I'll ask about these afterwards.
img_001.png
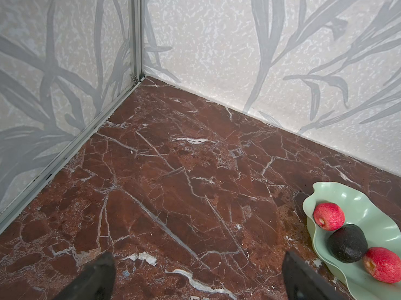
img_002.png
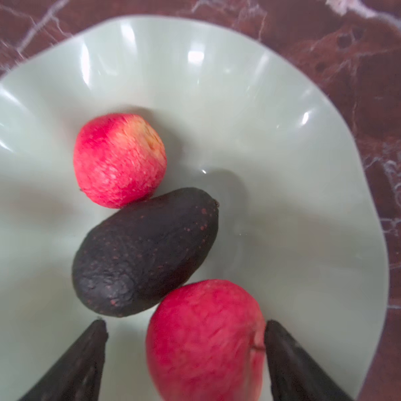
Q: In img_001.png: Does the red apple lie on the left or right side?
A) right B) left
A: A)
